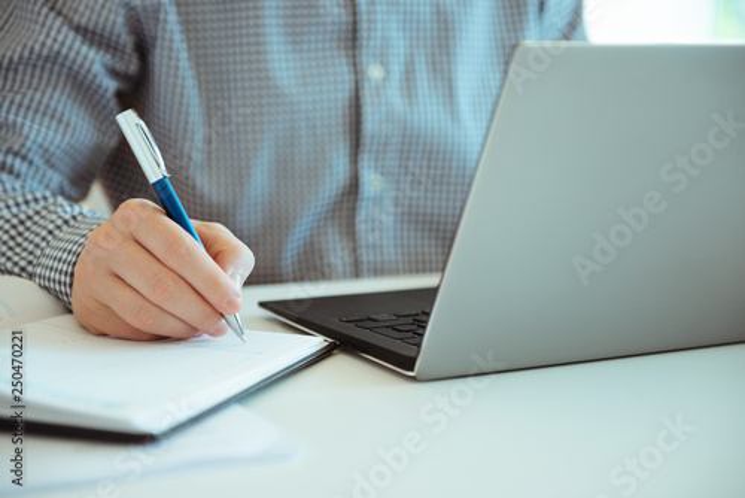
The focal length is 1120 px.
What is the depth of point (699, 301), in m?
0.546
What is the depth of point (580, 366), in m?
0.540
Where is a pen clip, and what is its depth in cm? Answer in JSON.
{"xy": [151, 146], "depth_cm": 55.9}
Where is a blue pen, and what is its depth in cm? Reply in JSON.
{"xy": [161, 184], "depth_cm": 55.8}
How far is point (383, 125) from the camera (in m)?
0.898
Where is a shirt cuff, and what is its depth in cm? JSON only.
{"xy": [63, 258], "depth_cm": 66.0}
